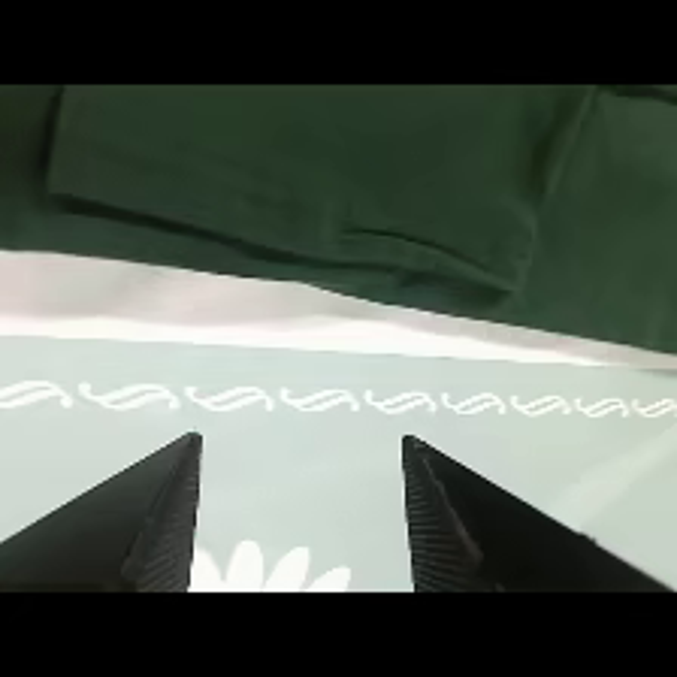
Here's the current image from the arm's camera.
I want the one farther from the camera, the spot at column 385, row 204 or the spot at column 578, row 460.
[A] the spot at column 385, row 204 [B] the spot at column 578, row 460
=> B
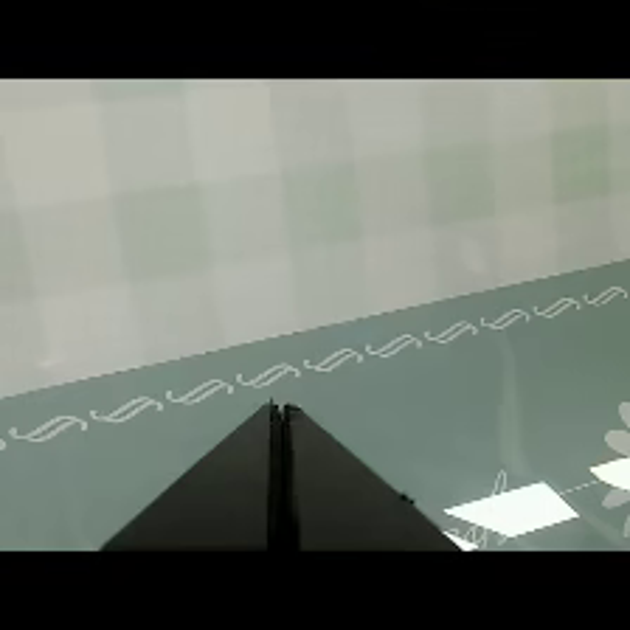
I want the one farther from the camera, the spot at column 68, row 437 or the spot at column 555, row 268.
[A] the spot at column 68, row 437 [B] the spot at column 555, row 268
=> B
